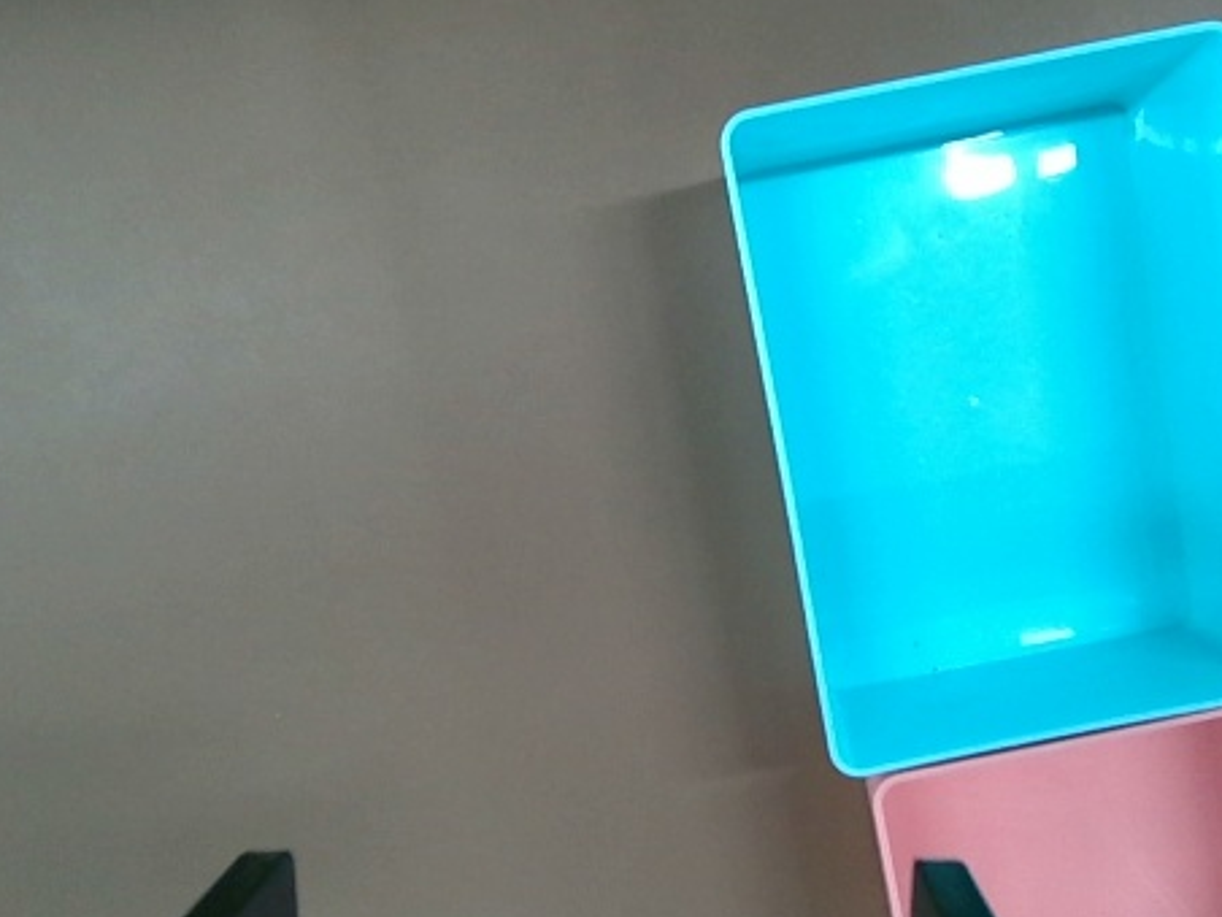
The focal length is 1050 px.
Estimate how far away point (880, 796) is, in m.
0.522
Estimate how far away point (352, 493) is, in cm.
59.5
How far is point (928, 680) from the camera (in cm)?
60.4
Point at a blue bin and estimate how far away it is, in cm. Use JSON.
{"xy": [1004, 261], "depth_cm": 58.1}
